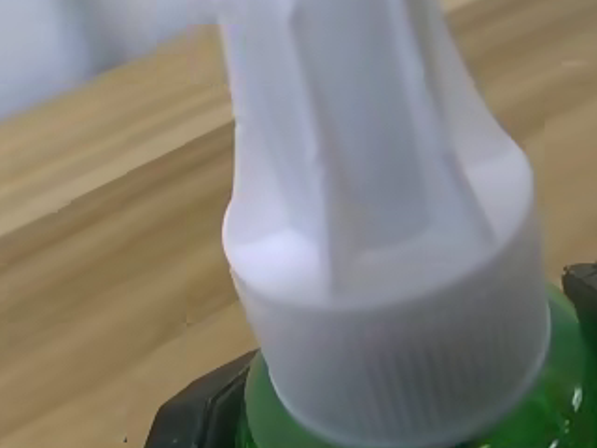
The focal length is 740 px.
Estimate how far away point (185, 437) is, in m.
0.07
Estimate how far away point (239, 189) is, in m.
0.06
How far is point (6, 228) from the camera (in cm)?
18.4
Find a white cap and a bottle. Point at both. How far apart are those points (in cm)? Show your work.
White cap: pixel (385, 232), depth ≈ 5.9 cm
Bottle: pixel (433, 437), depth ≈ 6.6 cm
Difference across the image ≈ 1.8 cm
Depth difference = 6.6 − 5.9 = 0.7 cm
Straight-line distance = √(difference across the image² + depth difference²) = √(1.8² + 0.7²) = 1.9 cm
